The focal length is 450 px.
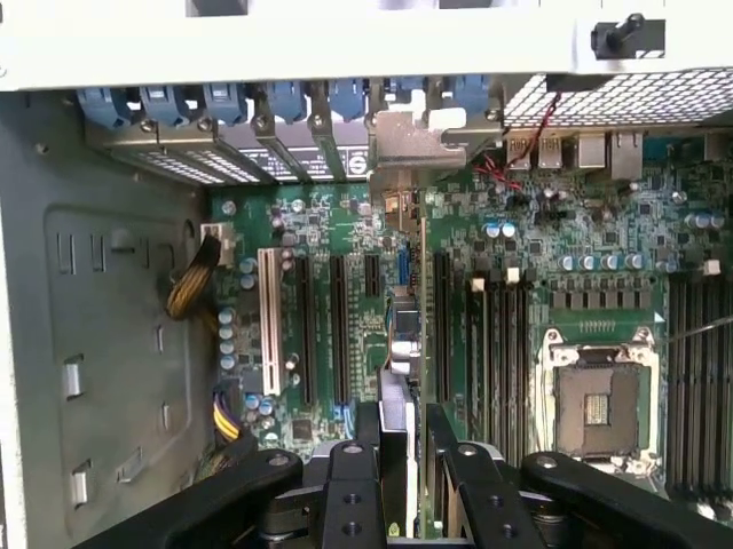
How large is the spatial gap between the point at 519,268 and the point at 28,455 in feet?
0.803

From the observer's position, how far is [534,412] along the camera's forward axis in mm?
274

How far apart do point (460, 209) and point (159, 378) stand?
18.7cm

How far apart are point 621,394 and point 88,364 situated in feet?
0.925

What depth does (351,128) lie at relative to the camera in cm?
16.2

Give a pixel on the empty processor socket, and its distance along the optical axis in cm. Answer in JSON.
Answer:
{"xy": [601, 395], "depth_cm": 27.3}

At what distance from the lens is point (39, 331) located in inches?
5.49

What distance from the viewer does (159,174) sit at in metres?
0.210

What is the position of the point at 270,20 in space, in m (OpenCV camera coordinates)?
(-0.025, -0.067, 0.116)

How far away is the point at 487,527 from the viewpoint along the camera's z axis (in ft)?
0.243

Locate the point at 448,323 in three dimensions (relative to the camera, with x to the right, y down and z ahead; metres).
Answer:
(0.049, 0.026, 0.270)

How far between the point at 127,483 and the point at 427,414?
135 millimetres

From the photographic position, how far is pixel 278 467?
3.85 inches

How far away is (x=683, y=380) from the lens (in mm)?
273

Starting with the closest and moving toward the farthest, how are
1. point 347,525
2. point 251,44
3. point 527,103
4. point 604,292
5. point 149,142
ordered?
point 347,525 < point 251,44 < point 149,142 < point 527,103 < point 604,292

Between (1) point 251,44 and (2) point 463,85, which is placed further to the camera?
(2) point 463,85

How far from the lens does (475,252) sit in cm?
27.0

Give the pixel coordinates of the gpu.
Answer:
[420, 299]

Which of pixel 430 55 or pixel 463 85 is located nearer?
pixel 430 55
